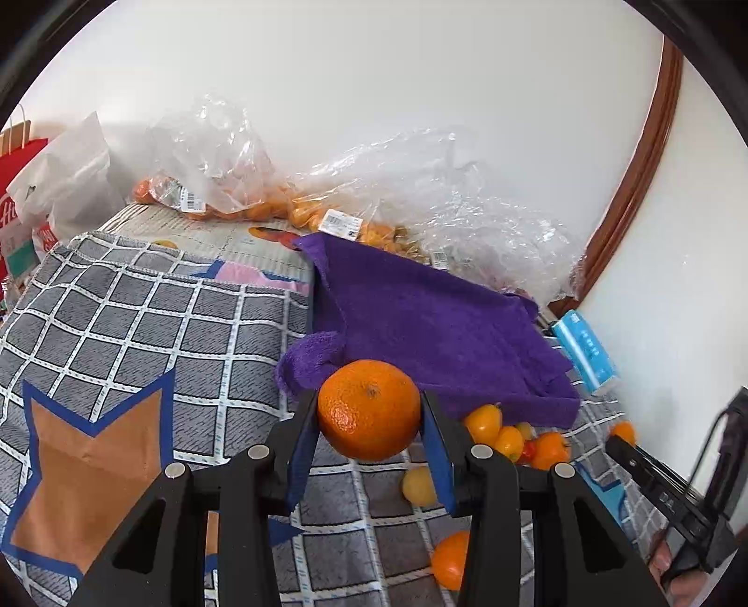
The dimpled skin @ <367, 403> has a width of 38mm.
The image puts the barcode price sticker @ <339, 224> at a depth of 385mm.
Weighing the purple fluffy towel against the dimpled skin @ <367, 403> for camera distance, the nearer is the dimpled skin.
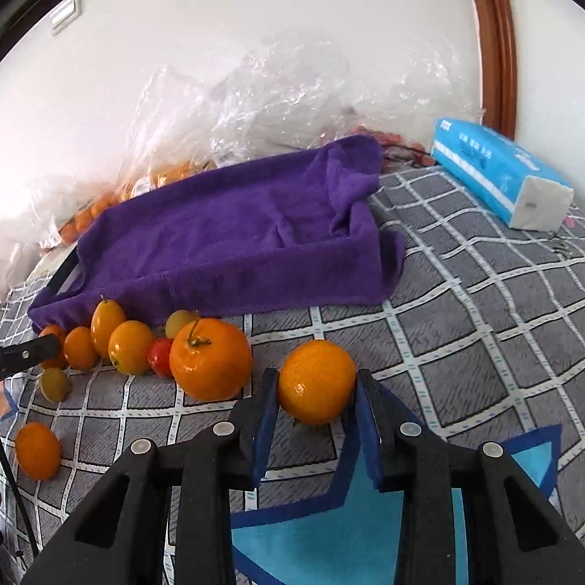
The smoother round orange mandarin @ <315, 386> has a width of 29mm.
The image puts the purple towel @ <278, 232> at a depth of 217mm.
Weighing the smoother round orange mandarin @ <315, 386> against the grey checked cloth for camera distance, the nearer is the smoother round orange mandarin.
